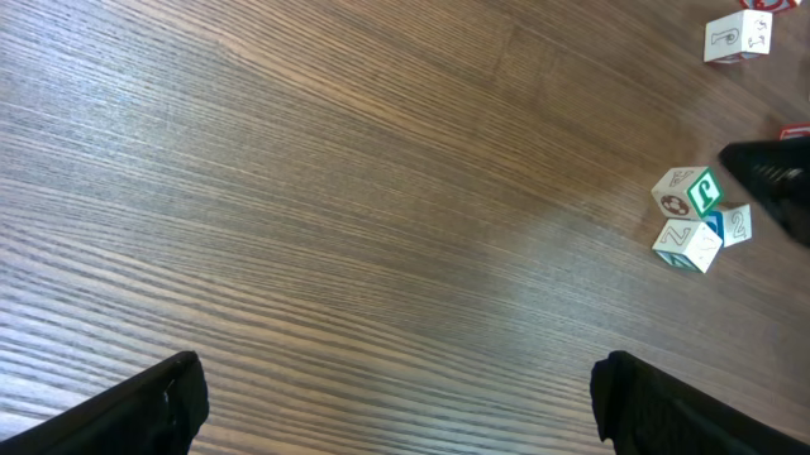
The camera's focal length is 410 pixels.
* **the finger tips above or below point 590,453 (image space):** Above
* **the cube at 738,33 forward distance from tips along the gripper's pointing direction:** 271 millimetres
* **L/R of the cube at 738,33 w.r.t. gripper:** Right
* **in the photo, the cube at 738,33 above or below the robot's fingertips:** Above
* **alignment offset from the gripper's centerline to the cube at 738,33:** Right: 252 millimetres, up: 69 millimetres
